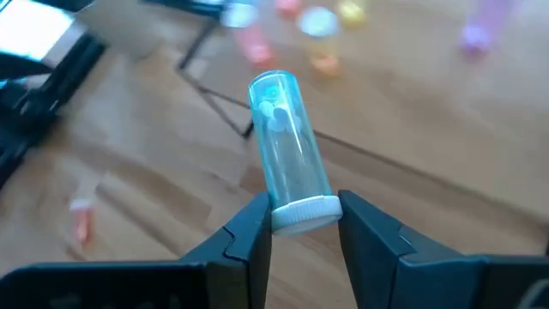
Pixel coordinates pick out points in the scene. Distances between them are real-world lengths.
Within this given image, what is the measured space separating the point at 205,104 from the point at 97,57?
348 millimetres

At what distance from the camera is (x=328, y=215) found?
3.66 inches

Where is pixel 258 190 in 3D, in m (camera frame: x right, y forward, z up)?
(-0.032, 0.414, -0.052)

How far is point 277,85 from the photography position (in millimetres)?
122

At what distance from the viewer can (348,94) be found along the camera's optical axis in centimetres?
25.9

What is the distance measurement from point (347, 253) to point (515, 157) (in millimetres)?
192

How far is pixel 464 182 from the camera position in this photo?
8.17 inches

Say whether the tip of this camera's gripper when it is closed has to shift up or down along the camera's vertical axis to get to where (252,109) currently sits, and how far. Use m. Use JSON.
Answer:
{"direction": "up", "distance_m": 0.039}

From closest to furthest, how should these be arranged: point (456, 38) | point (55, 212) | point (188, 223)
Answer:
point (456, 38)
point (188, 223)
point (55, 212)

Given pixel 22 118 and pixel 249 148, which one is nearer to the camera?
pixel 249 148

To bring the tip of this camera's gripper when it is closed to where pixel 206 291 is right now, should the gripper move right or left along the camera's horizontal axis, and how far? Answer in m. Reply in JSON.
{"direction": "left", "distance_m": 0.020}

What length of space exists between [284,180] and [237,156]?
0.348 metres

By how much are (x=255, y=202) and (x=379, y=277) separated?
0.141 ft

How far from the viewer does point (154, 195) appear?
460 mm

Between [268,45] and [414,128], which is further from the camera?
[268,45]

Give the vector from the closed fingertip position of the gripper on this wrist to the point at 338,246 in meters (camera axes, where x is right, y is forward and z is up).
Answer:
(0.064, 0.247, -0.099)

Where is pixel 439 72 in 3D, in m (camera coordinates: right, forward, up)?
(0.142, 0.246, 0.074)

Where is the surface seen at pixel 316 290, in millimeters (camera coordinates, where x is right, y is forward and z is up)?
(45, 345, -169)

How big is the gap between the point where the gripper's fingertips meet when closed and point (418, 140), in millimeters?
159

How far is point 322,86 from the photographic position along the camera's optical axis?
10.63 inches

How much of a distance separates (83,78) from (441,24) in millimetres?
706

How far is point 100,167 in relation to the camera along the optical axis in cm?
51.5

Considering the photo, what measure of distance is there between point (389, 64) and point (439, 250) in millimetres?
236

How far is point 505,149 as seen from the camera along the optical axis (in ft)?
0.679

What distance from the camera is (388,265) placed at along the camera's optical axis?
0.212 ft

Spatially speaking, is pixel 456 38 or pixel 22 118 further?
pixel 22 118

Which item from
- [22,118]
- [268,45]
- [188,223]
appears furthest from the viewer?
[22,118]
